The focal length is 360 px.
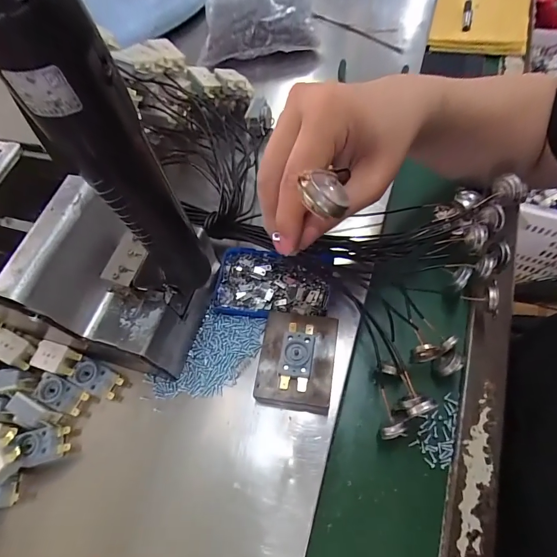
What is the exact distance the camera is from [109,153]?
0.568 ft

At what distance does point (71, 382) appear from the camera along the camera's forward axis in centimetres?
32.4

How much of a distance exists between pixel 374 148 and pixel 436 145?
0.371 ft

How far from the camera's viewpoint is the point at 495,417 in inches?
12.02

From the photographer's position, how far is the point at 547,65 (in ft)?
4.240

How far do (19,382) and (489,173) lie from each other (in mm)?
490

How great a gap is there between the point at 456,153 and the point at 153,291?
0.281 metres

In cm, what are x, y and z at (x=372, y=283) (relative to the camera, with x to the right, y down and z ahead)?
(9.1, 0.8, 34.7)

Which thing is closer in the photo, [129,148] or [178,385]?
[129,148]

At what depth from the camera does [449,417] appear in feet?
1.016

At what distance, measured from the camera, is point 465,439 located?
0.976 feet

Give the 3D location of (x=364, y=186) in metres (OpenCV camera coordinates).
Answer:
(0.053, -0.054, 0.228)

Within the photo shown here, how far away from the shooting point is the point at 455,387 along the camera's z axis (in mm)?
322

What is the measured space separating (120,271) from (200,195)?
0.808ft

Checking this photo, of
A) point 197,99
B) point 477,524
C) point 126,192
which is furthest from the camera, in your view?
point 197,99

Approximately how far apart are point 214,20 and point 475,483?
0.644m

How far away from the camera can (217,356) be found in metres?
0.334

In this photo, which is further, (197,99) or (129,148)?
(197,99)

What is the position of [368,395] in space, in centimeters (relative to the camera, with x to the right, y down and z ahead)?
(8.4, 11.3, 32.6)

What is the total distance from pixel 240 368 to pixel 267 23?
1.547 feet

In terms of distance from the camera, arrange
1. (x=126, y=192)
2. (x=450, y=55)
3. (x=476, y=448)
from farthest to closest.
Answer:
(x=450, y=55) > (x=476, y=448) > (x=126, y=192)

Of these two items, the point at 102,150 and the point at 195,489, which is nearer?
the point at 102,150

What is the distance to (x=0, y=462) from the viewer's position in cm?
26.9
